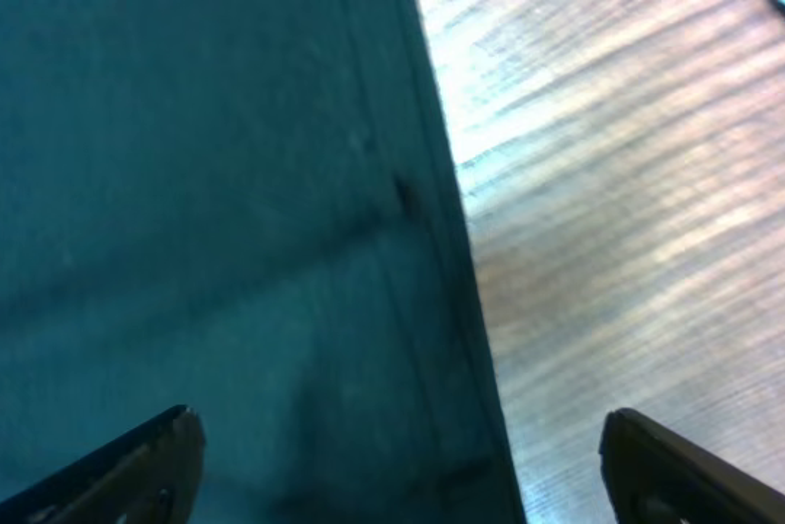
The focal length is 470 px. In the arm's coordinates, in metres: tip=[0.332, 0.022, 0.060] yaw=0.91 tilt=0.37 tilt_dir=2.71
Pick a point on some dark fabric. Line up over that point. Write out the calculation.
Dark fabric: pixel (207, 252)
Where the gripper would land: (418, 350)
Offset right in the image ≈ -0.076 m
Offset up in the image ≈ 0.032 m
Image right, in the arm's axes = (cos(yaw), sin(yaw)) = (cos(0.91), sin(0.91)) = (0.614, 0.790)
Image up, in the arm's axes = (-sin(yaw), cos(yaw)) = (-0.790, 0.614)
Move = offset right × image right + offset up × image up = -0.076 × (0.614, 0.790) + 0.032 × (-0.790, 0.614) = (-0.072, -0.040) m
Target = tip + move = (0.332, 0.022) + (-0.072, -0.040) = (0.260, -0.018) m
Distance to move = √((-0.072)² + (-0.040)²) = 0.082 m
Lined up to begin with (within 0.02 m)? 0.082 ≥ 0.02, so no
